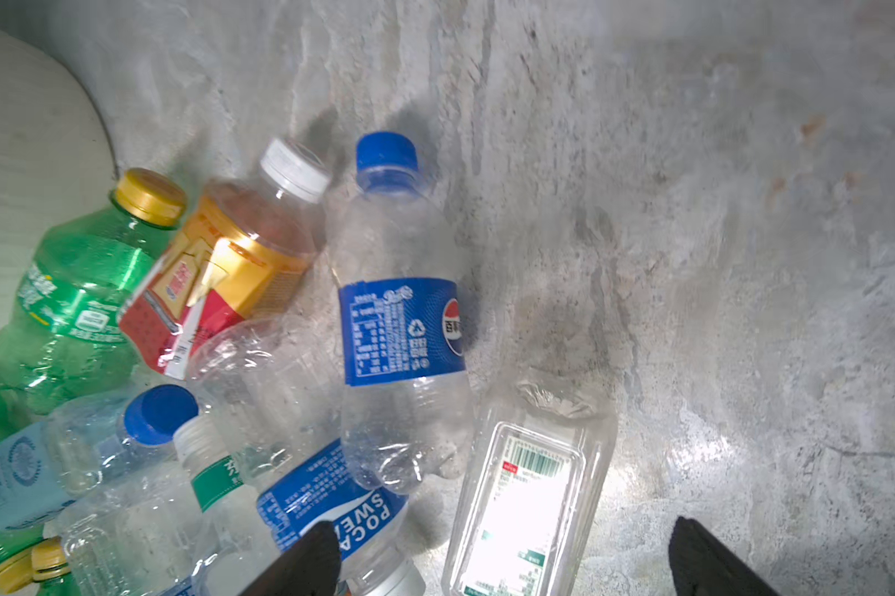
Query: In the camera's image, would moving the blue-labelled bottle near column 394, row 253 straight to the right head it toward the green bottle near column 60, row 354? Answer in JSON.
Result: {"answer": "no"}
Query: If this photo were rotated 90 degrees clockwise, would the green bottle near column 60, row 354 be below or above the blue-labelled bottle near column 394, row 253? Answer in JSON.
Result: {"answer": "above"}
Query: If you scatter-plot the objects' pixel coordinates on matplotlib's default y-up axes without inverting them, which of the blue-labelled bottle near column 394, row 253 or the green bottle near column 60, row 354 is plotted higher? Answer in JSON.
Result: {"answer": "the green bottle"}
